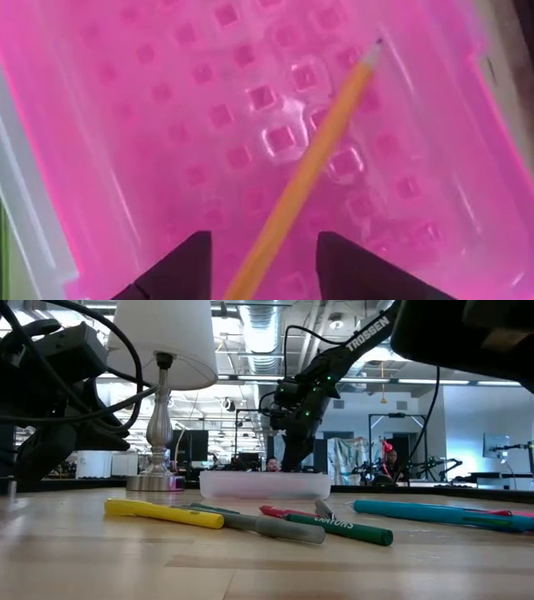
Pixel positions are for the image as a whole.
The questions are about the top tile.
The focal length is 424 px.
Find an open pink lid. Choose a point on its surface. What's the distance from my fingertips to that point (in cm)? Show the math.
Where the fingertips would meet: at (267, 247), depth ≈ 10.9 cm
Open pink lid: at (250, 133), depth ≈ 15.7 cm
Ahead = object depth − fingertip depth = 15.7 − 10.9 = 4.8 cm
Right of the fingertips ≈ -0.1 cm
Down from the fingertips ≈ -3.4 cm
Total distance = √(ahead² + right² + down²) = √(4.8² + (-0.1)² + (-3.4)²) = 5.9 cm
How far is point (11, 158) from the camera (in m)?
0.128
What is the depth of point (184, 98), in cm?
16.1
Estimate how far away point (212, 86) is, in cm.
16.0
